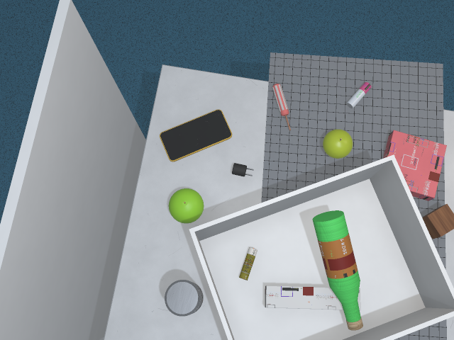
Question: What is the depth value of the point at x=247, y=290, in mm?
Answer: 1134 mm.

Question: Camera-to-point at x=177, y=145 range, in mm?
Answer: 1200 mm.

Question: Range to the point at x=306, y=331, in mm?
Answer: 1115 mm.

